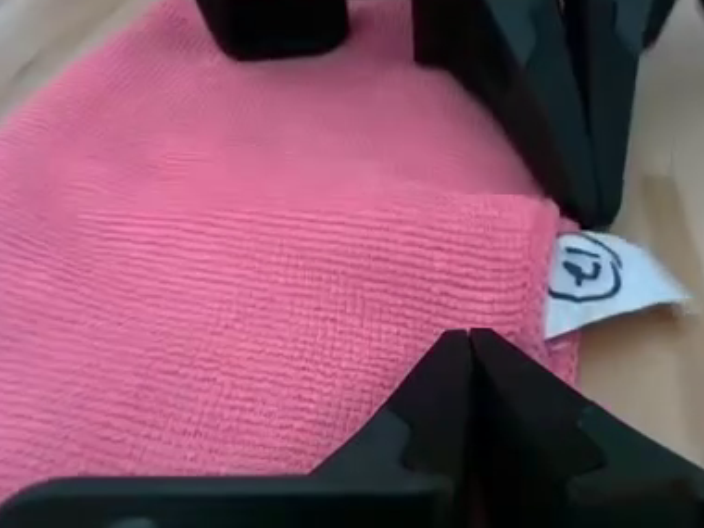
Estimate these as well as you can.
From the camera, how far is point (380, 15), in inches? 7.5 inches
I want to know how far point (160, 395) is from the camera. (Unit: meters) 0.112 meters
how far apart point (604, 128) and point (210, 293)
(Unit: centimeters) 8.8 centimeters
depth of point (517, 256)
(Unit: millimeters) 112 millimeters
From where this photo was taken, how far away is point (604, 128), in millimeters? 122 millimeters
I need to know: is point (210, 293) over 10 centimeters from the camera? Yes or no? Yes
